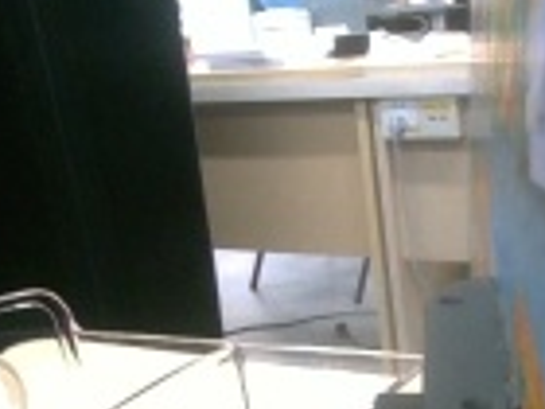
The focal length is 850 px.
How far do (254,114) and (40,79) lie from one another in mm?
428

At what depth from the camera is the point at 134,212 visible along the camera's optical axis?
1.643 metres

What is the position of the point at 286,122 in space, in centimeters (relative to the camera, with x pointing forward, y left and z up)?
(176.8, -3.6, 16.3)

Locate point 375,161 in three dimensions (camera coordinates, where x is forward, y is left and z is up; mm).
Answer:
(1651, -203, 83)

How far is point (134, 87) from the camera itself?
5.315 feet

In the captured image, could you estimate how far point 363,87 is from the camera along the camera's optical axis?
1626 millimetres

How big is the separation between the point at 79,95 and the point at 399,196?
1.955ft

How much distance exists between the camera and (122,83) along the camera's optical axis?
5.285ft

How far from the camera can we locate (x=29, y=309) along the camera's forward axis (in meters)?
0.333

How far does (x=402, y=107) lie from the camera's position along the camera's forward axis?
5.203ft

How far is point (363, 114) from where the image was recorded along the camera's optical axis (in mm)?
1652

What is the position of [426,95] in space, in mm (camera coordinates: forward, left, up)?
(1554, -284, 200)

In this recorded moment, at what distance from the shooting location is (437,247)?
1631 millimetres

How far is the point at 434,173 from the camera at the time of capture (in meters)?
1.590
